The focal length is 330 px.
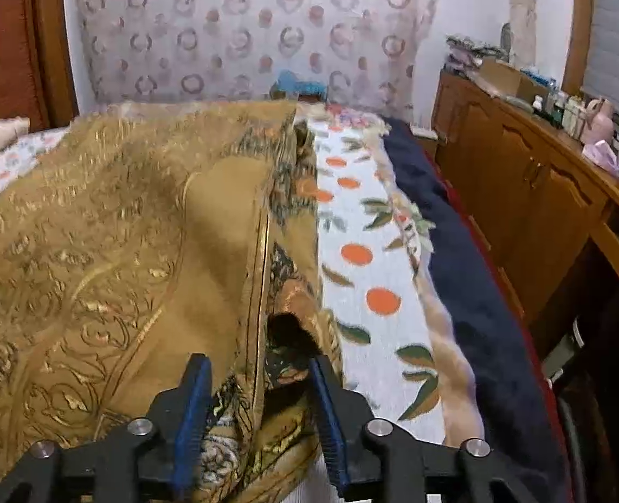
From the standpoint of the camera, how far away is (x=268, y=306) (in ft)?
0.451

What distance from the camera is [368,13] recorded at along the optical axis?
1.588 metres

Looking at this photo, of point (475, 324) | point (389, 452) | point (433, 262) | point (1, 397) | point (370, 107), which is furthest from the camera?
point (370, 107)

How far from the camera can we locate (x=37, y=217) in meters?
0.188

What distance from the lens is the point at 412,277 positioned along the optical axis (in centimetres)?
21.5

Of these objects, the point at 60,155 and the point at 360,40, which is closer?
the point at 60,155

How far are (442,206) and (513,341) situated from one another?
0.402 m

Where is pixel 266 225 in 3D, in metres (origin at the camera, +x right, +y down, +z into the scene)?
(-0.021, -0.013, 0.170)

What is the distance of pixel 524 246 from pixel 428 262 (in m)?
0.776

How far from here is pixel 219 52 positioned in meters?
1.741

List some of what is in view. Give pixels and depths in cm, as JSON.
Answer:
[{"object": "cloth", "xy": [72, 279], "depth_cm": 15.2}]

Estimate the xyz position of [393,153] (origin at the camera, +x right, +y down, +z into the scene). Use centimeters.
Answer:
(28.9, -33.2, 108.1)

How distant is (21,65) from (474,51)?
212.9cm

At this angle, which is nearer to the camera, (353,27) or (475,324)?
(475,324)

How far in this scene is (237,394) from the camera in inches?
4.65

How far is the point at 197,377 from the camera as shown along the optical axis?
0.093m

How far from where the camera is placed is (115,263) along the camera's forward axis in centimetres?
16.6

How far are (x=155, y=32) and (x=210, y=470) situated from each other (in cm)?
227.0
